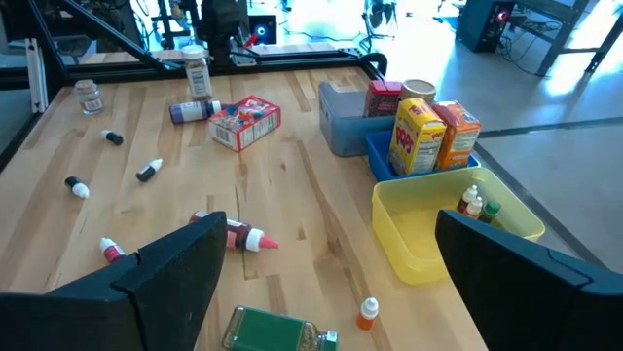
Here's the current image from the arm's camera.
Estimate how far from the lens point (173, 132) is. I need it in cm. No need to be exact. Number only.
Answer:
60
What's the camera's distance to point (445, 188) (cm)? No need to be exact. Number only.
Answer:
46
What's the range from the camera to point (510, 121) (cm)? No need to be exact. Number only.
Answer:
229
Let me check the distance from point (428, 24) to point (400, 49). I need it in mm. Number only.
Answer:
887
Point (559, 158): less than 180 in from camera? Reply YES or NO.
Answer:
YES
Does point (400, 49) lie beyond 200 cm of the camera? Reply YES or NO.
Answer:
YES
